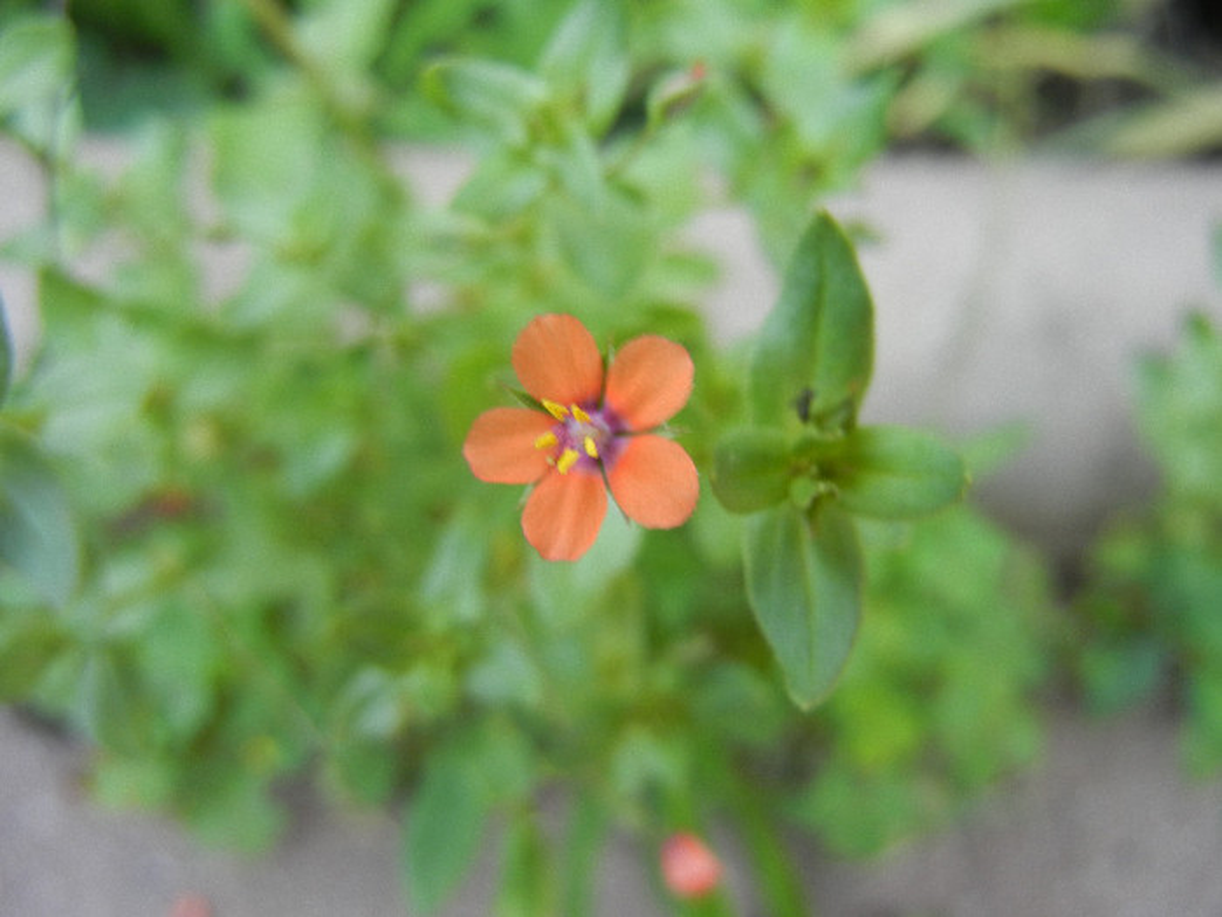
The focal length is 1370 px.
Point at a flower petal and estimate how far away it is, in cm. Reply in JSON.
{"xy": [650, 381], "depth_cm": 6.8}
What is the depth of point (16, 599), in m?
0.099
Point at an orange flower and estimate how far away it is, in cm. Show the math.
Location: (589, 435)
Endpoints: (568, 559), (592, 336)
Apparent span = sqrt((592 - 568)^2 + (559 - 336)^2) = 224 px
Actual span ≈ 1.1 cm
Depth = focal length * actual span / apparent span = 1370 * 1.1 / 224 = 6.7 cm
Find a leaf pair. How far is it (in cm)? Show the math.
Location: (821, 465)
Endpoints: (810, 706), (828, 217)
Apparent span = sqrt((828 - 810)^2 + (706 - 217)^2) = 489 px
Actual span ≈ 2.7 cm
Depth = focal length * actual span / apparent span = 1370 * 2.7 / 489 = 7.6 cm
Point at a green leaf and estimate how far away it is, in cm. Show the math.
Location: (816, 336)
Endpoints: (800, 420), (835, 222)
Apparent span = sqrt((835 - 800)^2 + (420 - 222)^2) = 201 px
Actual span ≈ 1.1 cm
Depth = focal length * actual span / apparent span = 1370 * 1.1 / 201 = 7.5 cm
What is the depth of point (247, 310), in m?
0.101
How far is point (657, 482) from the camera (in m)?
0.066
